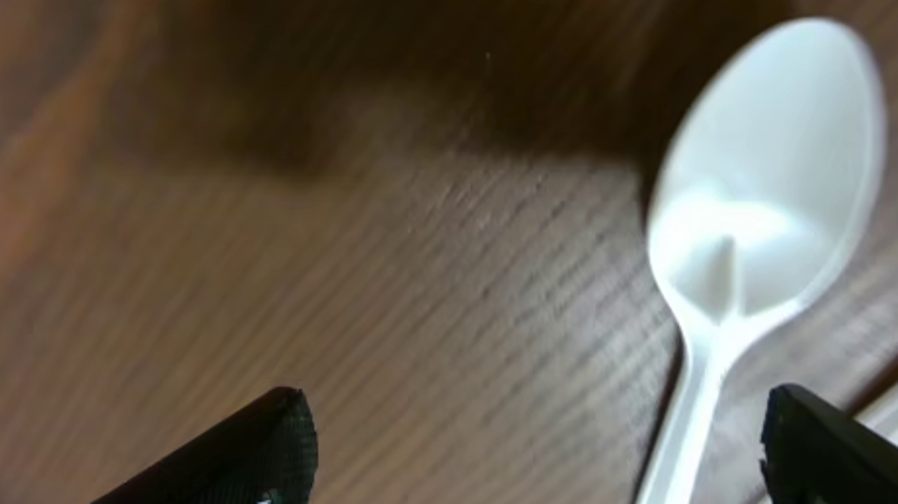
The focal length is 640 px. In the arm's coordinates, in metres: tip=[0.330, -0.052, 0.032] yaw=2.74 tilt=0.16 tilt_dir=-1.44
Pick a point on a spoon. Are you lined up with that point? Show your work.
Spoon: at (770, 176)
Going straight down, the gripper lands at: (545, 305)
Error right in the image ≈ 0.044 m
Error up in the image ≈ 0.030 m
Image right, in the arm's axes = (cos(yaw), sin(yaw)) = (cos(2.74), sin(2.74)) = (-0.920, 0.391)
Image up, in the arm's axes = (-sin(yaw), cos(yaw)) = (-0.391, -0.920)
Move = error right × image right + error up × image up = 0.044 × (-0.920, 0.391) + 0.030 × (-0.391, -0.920) = (-0.052, -0.010) m
Target = tip + move = (0.330, -0.052) + (-0.052, -0.010) = (0.278, -0.062) m
Distance to move = √((-0.052)² + (-0.010)²) = 0.053 m
Lined up (within 0.02 m)? 0.053 ≥ 0.02, so no
